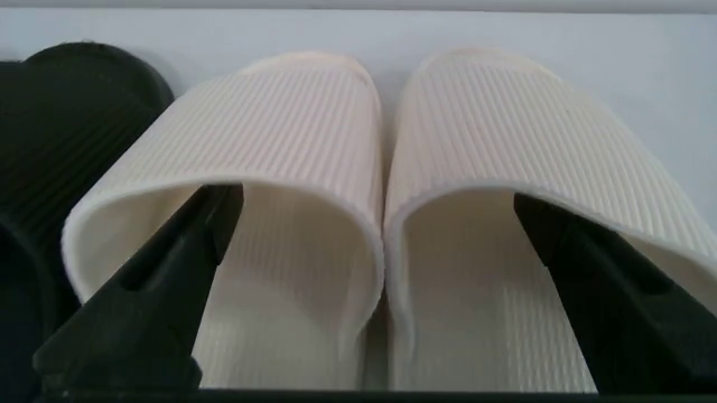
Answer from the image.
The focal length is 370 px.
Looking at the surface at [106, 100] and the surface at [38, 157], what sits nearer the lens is the surface at [38, 157].
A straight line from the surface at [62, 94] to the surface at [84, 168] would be 2 in long.
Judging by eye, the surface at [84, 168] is 5 in from the camera.
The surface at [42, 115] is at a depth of 6 in.
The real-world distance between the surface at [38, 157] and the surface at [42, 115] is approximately 1 in.
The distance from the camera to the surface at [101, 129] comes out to 6 in.
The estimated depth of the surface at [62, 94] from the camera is 6 in.
